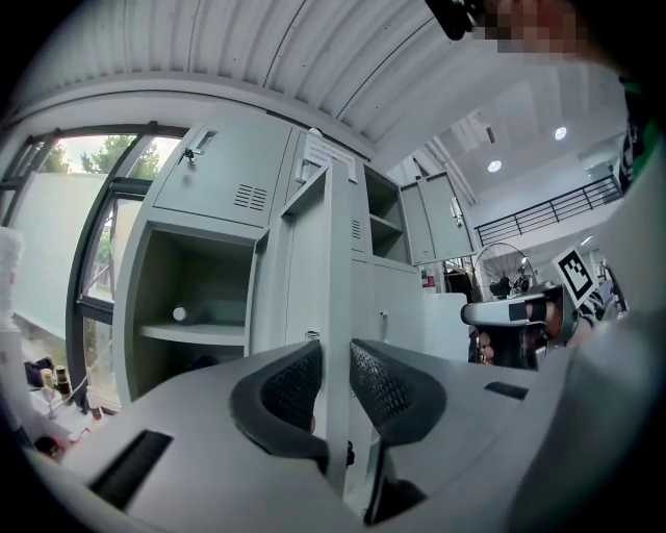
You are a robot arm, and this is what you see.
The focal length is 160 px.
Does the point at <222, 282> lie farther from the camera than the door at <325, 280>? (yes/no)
Yes.

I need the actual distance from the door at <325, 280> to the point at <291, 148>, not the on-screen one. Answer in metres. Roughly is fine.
0.50 metres.

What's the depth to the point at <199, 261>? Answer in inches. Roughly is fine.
19 inches.

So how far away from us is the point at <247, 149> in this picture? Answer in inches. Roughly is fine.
13 inches.

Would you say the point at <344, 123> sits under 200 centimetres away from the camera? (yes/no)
Yes.

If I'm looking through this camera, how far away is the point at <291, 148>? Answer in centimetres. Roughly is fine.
42 centimetres.

